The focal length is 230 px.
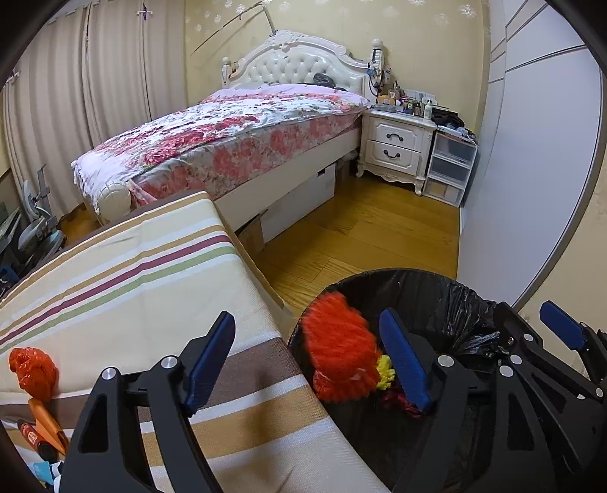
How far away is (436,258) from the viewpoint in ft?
3.60

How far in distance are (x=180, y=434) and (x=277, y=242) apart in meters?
1.16

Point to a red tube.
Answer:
[32,439]

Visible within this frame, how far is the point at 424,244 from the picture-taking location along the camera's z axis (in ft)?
3.86

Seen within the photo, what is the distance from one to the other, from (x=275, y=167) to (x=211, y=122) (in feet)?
1.10

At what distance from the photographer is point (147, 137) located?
28.26 inches

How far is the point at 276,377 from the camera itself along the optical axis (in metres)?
0.13

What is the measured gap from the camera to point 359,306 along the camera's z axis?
0.965 feet

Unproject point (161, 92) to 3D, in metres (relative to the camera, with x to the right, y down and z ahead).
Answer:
(-1.799, -2.023, 1.936)

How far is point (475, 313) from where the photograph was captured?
0.23 m

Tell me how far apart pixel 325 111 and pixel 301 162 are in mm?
328

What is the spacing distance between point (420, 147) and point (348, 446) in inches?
67.07

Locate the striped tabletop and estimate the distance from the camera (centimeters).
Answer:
[133, 273], 18.8 centimeters

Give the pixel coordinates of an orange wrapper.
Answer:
[47, 421]

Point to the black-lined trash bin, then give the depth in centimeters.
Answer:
(436, 292), 27.2 centimeters

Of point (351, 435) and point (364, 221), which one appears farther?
point (364, 221)

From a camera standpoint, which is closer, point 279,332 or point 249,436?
point 249,436

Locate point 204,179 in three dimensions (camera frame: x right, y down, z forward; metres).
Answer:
(-0.315, -0.233, 0.643)

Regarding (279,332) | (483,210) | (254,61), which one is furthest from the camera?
(254,61)

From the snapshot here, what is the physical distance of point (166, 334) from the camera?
0.14m

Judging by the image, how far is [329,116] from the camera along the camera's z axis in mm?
1096
